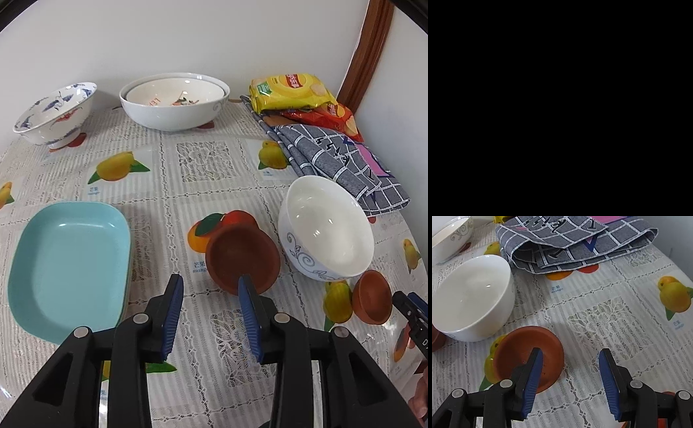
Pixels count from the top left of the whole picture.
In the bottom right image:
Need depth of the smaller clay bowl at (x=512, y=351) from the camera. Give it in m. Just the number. 0.167
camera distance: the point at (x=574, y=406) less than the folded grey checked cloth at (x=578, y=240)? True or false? true
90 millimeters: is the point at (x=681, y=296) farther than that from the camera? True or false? true
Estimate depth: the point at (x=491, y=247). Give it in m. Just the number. 0.310
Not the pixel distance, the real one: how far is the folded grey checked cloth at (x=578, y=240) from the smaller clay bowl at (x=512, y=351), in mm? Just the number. 187
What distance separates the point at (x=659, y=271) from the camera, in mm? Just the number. 220
